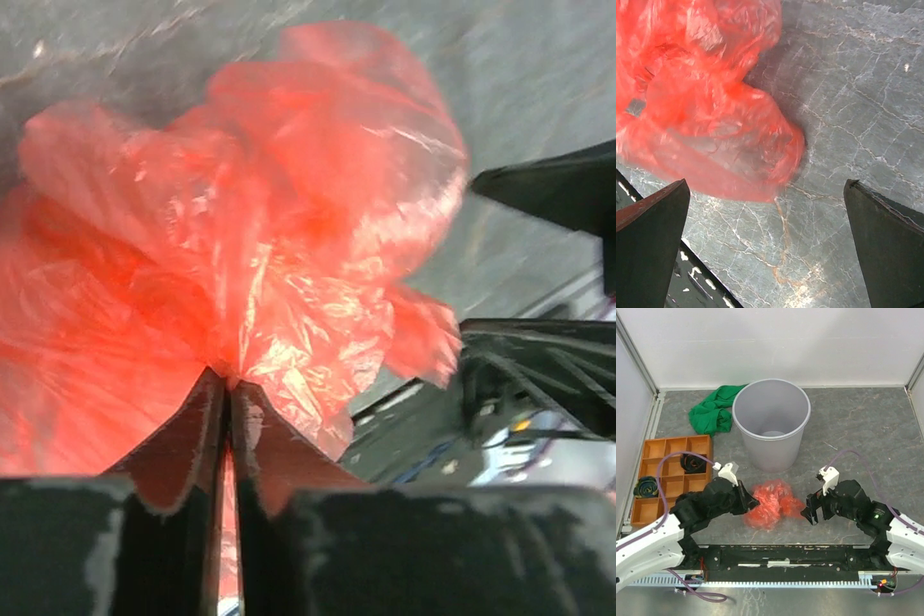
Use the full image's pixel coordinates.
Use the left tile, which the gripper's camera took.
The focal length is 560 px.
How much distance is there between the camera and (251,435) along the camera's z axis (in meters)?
0.096

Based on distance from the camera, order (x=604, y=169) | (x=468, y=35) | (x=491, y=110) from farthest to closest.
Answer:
(x=491, y=110)
(x=468, y=35)
(x=604, y=169)

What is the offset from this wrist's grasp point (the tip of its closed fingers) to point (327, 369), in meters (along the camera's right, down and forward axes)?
(0.027, -0.001, 0.017)

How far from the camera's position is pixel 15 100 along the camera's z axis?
18.3 cm

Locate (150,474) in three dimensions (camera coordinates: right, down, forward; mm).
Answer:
(-23, 24, 78)

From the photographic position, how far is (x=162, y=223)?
0.153m

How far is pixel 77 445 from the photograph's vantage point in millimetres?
160

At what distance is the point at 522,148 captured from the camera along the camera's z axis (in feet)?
1.552

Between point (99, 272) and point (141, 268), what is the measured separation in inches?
0.60

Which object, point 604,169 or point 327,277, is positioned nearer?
point 327,277

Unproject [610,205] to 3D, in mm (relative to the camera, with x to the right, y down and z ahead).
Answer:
(148, -51, 296)

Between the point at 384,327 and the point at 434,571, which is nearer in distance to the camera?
the point at 434,571

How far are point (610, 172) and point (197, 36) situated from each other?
0.200 meters

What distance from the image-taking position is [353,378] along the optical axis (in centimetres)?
17.3

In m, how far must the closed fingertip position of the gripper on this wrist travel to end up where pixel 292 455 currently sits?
0.063

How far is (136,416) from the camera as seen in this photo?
15.6 cm

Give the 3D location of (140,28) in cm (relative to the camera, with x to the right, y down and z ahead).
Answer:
(-6.7, -11.2, 21.5)

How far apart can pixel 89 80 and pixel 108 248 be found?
0.082 m

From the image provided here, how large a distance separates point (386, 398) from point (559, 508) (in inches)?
13.59

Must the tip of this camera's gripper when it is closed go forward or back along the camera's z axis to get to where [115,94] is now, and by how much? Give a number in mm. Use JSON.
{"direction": "forward", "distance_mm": 63}

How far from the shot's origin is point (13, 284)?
16.5cm

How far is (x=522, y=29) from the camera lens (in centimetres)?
44.8

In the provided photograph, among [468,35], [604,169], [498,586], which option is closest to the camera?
[498,586]

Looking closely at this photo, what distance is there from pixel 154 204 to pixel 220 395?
0.063 m

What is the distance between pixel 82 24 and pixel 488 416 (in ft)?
1.310

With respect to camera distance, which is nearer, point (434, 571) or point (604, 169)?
point (434, 571)

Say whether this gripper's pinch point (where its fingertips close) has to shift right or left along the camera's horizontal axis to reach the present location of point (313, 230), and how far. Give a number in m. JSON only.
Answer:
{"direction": "right", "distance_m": 0.023}
